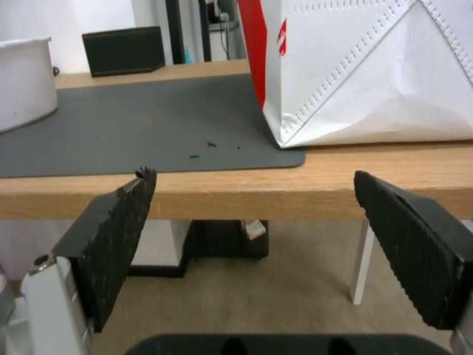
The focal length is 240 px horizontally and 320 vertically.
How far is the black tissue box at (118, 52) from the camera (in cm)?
73.3
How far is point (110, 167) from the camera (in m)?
0.27
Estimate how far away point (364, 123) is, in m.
0.23
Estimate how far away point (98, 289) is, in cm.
7.9
